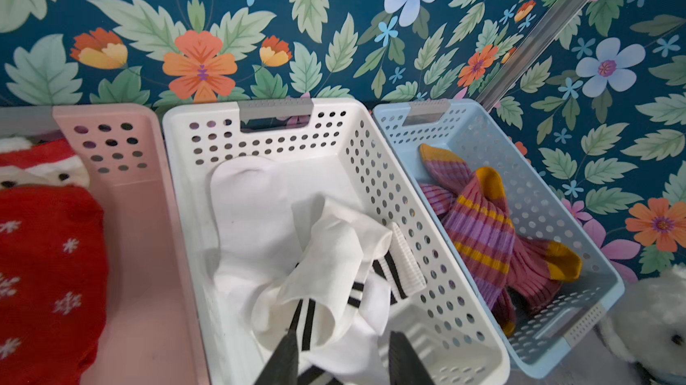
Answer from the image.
### please estimate depth for the red Santa sock at [39, 267]
about 20.4 cm

### please estimate depth for the white basket at [341, 160]
about 37.6 cm

### Verify: TCP axis passes within 3.5 cm of the white basket at [341, 160]. Yes or no?
no

### Horizontal alignment with the red Santa sock at [39, 267] requires moving which way, left or right?
left

